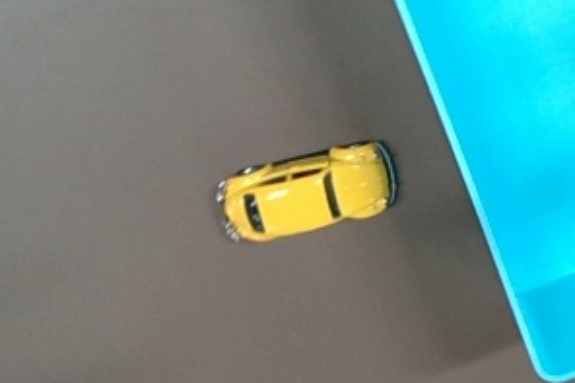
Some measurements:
Q1. How wide should I open the fingers to get around the small yellow car?
[A] 4.4 centimeters [B] 9.1 centimeters
A1. A

Q2. Work out how long the small yellow car is.
[A] 37.7 centimeters [B] 20.5 centimeters [C] 69.3 centimeters [D] 11.2 centimeters
A2. D

